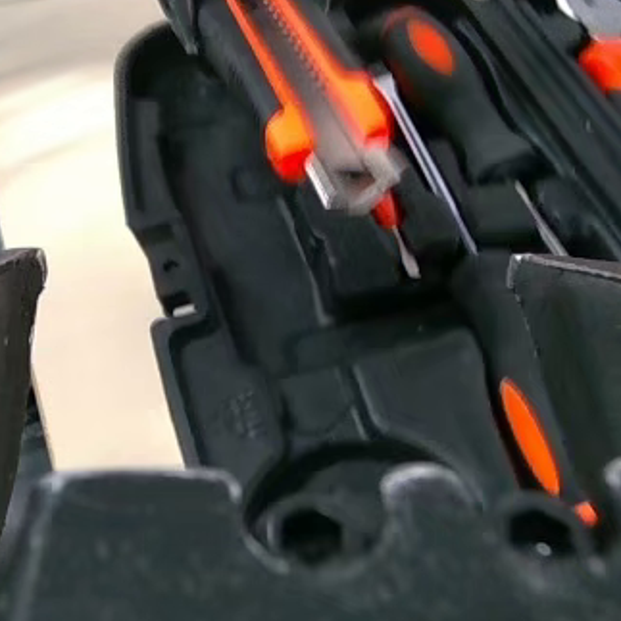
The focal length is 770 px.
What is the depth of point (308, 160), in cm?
20.2
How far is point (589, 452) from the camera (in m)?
0.086
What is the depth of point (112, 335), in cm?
24.4
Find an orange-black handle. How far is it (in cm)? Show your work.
Pixel: (439, 81)
Edges: (421, 116), (480, 76)
Apparent span = sqrt((480 - 421)^2 + (116 - 76)^2) = 71 px
Physical span: about 2.5 cm
Depth = focal length * physical span / apparent span = 770 * 2.5 / 71 = 27.1 cm
